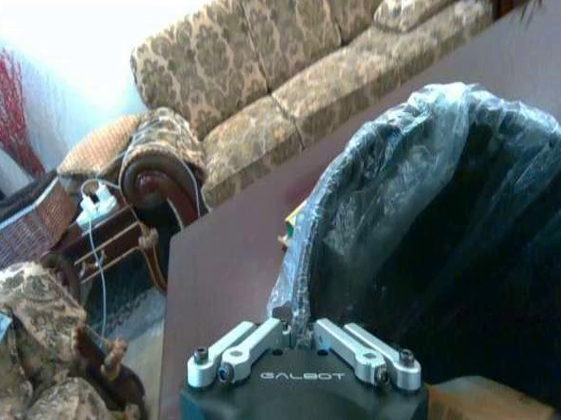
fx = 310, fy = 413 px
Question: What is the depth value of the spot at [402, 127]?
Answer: Somewhere near 196 mm.

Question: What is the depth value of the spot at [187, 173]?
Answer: Somewhere near 1499 mm.

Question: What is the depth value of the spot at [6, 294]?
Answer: Somewhere near 963 mm.

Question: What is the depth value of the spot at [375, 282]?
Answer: Somewhere near 233 mm.

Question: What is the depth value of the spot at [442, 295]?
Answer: Somewhere near 258 mm.

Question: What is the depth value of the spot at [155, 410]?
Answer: Somewhere near 1318 mm.

